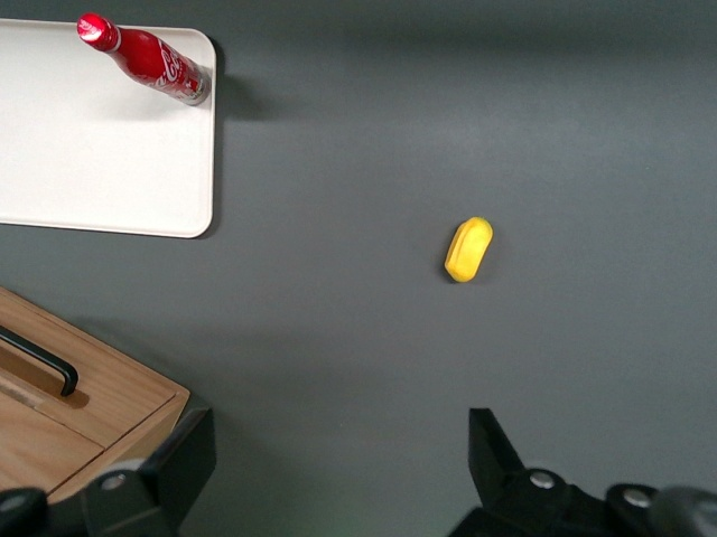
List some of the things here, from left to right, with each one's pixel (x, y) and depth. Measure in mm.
- white tray: [84, 144], 581 mm
- wooden drawer box: [119, 408], 523 mm
- red soda bottle: [141, 55], 428 mm
- yellow toy: [472, 238], 526 mm

